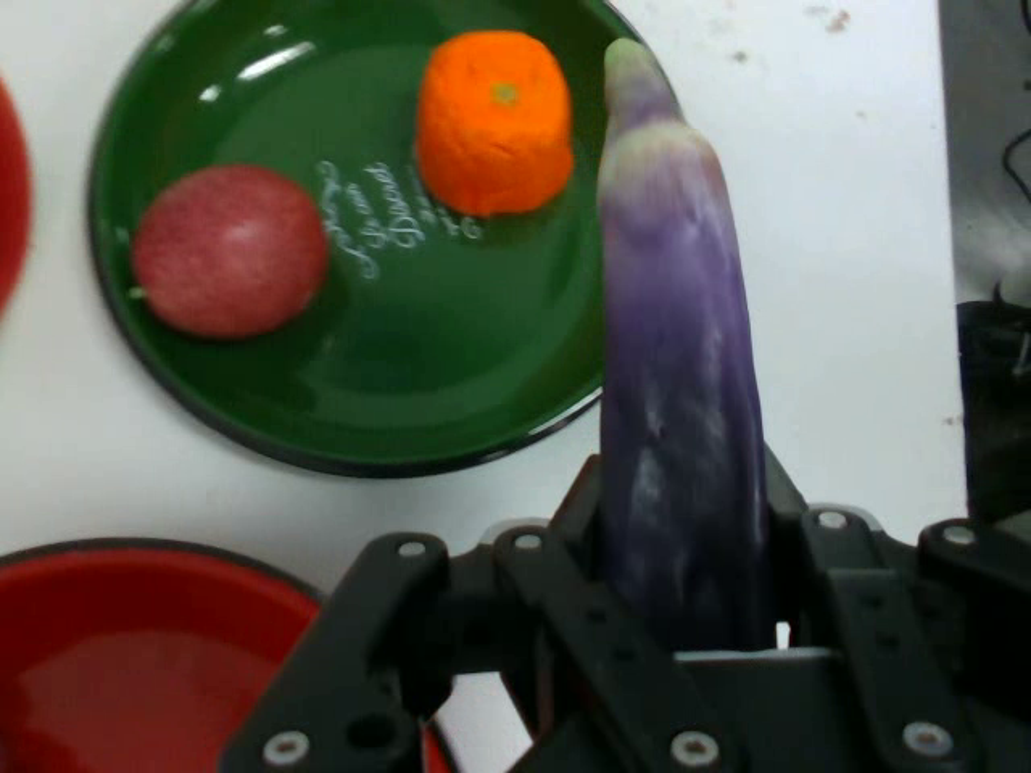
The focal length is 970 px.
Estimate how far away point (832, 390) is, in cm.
35.8
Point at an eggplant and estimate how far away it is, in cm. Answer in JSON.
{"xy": [677, 387], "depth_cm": 15.8}
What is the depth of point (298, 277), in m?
0.323
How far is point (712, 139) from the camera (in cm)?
38.6
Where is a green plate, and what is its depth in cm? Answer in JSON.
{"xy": [324, 369], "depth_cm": 34.8}
